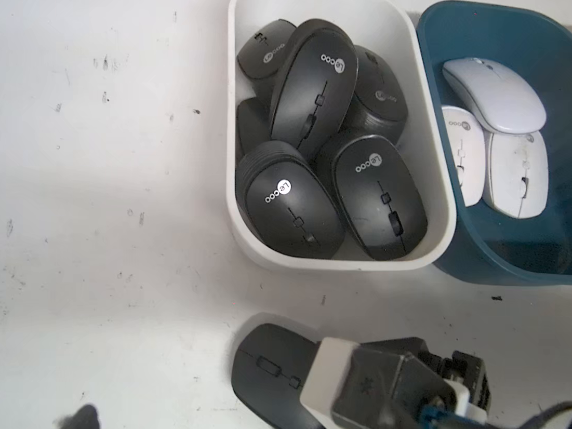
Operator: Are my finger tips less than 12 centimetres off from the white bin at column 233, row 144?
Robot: no
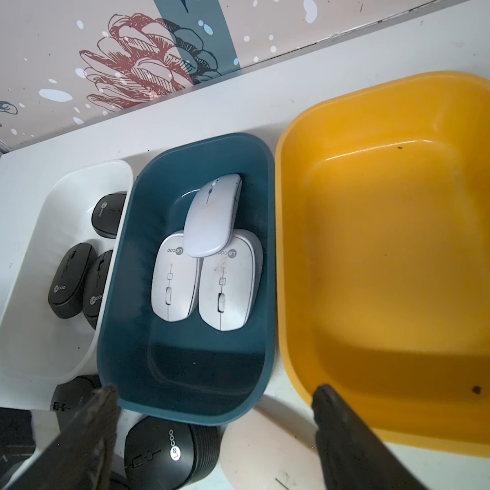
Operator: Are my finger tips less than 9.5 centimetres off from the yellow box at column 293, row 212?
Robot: no
